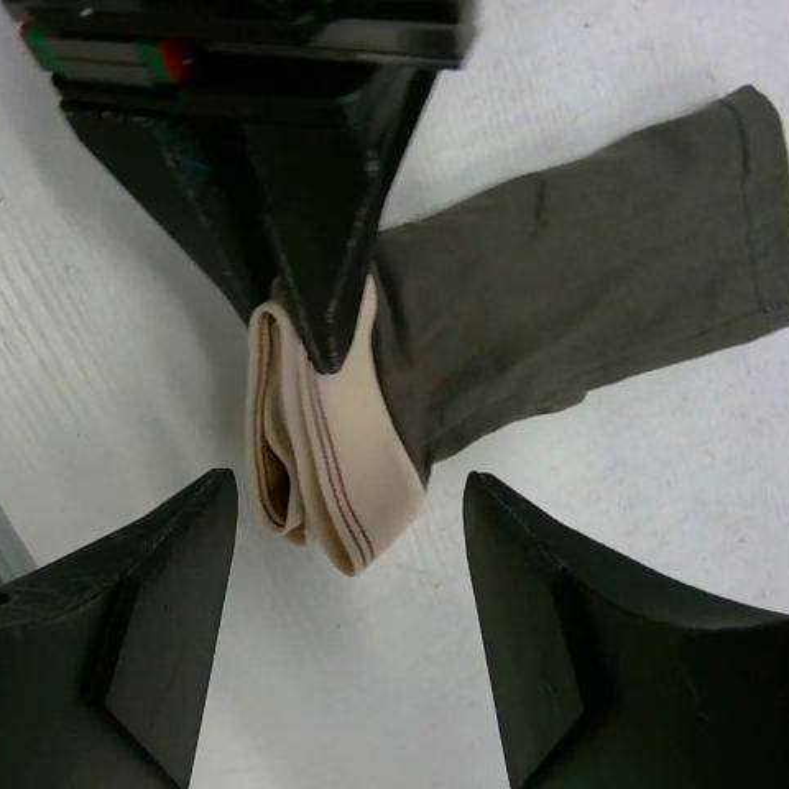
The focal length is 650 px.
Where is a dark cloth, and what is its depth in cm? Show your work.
Pixel: (600, 270)
Endpoints: (546, 171), (629, 376)
Span in pixels = √((629 - 546)² + (376 - 171)²) = 221 px
True span ≈ 8.4 cm
Distance from the camera = focal length · true span / span in pixels = 650 · 8.4 / 221 = 24.7 cm
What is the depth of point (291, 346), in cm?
16.0
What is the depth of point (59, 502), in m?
0.206
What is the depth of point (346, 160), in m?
0.103
